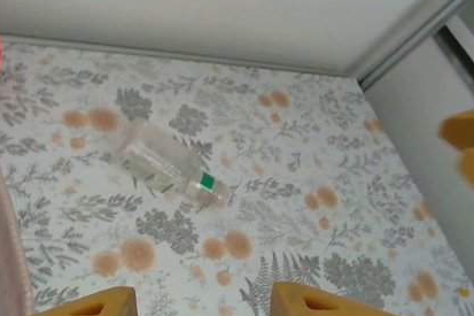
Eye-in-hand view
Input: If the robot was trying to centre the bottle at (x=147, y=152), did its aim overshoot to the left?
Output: no
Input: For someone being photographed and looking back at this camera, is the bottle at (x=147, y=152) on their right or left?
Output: right
